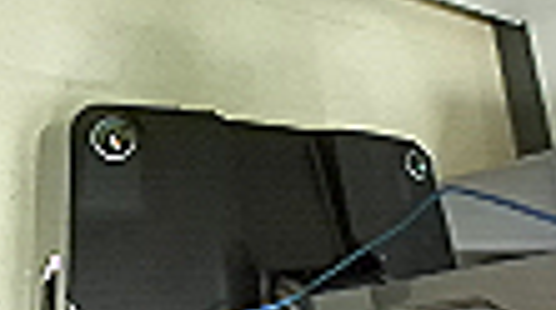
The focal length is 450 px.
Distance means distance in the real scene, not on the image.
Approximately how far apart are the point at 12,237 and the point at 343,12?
0.978 metres

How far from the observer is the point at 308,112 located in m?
1.123

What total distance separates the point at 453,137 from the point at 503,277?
44.57 inches

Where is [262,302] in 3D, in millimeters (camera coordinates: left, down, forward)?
(19, 175, 535)

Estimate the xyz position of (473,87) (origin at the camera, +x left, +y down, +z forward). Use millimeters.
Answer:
(-621, -216, 1518)

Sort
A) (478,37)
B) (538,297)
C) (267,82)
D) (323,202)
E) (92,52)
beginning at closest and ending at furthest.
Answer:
(538,297), (323,202), (92,52), (267,82), (478,37)

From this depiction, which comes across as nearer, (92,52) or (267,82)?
(92,52)

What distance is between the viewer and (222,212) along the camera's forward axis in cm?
59.3

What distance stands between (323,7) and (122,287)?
95.4cm

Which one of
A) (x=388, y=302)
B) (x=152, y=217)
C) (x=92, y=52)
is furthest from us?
(x=92, y=52)

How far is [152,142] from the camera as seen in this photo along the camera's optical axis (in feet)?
1.906

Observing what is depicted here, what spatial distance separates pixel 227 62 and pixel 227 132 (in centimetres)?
42.5

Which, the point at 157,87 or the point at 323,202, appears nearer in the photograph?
the point at 323,202

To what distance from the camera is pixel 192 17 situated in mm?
1003

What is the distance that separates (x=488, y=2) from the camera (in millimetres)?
1430

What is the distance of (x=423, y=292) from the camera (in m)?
0.422

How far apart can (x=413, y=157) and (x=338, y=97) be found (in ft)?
1.303

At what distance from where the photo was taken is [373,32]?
1314mm

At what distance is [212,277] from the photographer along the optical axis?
0.554m

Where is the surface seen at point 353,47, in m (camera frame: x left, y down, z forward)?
(-0.200, -0.291, 1.259)

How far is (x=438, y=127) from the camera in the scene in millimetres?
1384

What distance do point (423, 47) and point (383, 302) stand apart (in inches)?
44.35

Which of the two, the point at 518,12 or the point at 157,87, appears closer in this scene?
the point at 157,87
